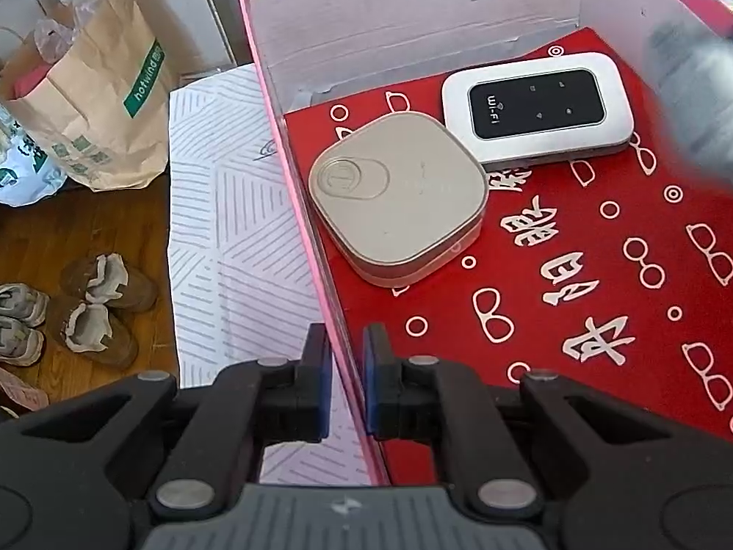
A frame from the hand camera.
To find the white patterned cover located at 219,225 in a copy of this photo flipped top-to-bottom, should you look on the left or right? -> left
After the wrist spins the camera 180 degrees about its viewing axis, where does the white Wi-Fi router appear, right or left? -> left
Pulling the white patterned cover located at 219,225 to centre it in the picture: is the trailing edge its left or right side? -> left
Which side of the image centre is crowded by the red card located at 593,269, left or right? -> right
